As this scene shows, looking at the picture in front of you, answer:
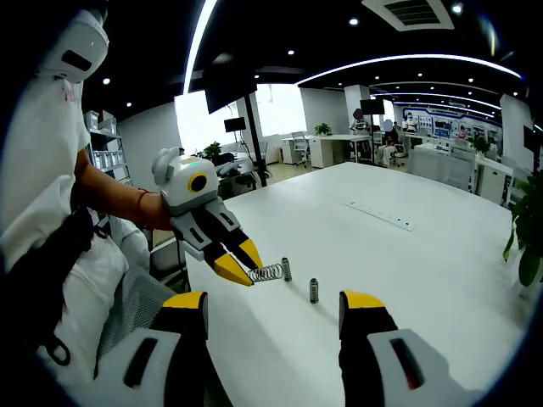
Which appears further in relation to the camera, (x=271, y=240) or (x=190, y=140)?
(x=190, y=140)

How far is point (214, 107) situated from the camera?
100.5cm

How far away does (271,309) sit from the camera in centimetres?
29.7

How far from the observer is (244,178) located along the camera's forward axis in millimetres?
2616

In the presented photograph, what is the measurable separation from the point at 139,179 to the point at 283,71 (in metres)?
4.63

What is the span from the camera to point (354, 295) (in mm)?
93

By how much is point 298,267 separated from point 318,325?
0.15m

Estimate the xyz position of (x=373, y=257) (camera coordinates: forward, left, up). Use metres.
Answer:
(0.362, -0.231, -0.109)

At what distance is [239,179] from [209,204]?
251.8cm

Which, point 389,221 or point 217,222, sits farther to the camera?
point 389,221

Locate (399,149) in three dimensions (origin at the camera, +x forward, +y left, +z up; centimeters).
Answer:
(340.2, -302.5, 147.9)

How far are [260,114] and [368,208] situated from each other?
15.933 feet

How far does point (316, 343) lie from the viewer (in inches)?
8.52

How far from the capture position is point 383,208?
1.797ft

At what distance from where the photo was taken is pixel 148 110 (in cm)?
308.5

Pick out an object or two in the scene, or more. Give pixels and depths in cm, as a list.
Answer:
- spring (267, 272): 18.5 cm

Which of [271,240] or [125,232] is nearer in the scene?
[271,240]

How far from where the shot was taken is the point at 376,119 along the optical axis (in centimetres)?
474.4
